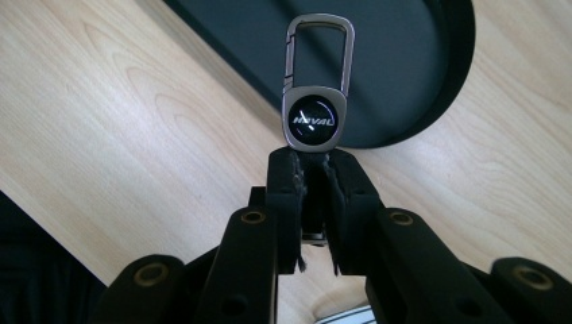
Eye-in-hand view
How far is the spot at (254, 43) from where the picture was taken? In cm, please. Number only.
22.5
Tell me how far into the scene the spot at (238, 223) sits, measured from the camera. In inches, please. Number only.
2.8
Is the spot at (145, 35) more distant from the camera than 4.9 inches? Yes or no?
Yes.
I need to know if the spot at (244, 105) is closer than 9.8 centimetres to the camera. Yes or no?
No.
